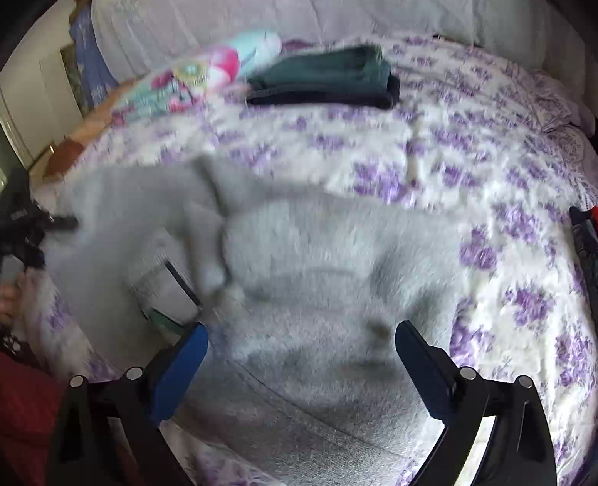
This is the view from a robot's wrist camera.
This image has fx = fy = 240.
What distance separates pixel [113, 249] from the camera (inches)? Approx. 7 inches
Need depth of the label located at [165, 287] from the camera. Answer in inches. Approx. 5 inches
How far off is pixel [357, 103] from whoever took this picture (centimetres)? Approx. 32 centimetres
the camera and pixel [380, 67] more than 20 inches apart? No
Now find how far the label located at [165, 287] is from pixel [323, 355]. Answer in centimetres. Approx. 10 centimetres
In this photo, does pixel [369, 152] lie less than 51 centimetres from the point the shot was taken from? Yes
